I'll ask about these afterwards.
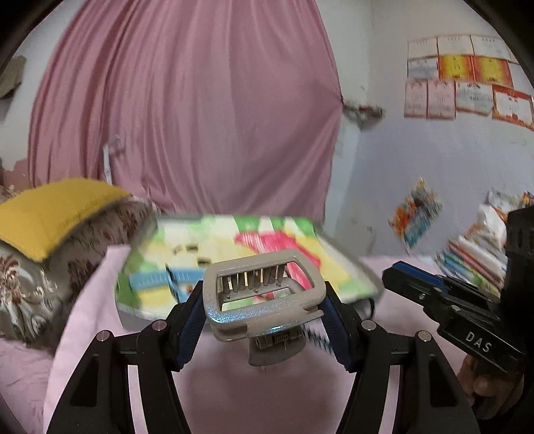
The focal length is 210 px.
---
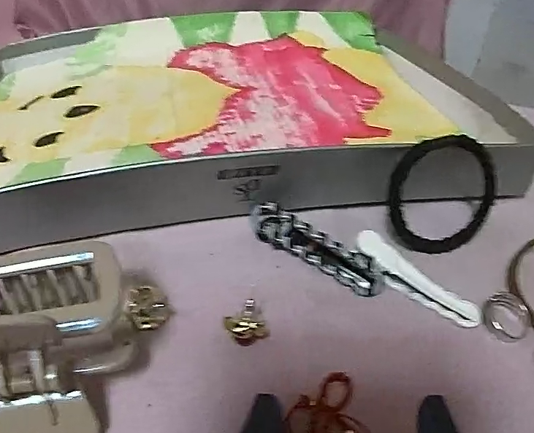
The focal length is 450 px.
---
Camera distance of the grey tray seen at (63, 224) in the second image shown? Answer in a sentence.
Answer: The depth is 16.6cm.
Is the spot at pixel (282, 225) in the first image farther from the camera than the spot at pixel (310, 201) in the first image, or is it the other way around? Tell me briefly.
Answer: the spot at pixel (310, 201) in the first image
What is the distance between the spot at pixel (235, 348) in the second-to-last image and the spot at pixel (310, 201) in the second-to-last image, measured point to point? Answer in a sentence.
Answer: I'd say 137.7cm.
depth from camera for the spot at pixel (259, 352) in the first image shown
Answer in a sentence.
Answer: The spot at pixel (259, 352) in the first image shown sits about 9.5cm away.
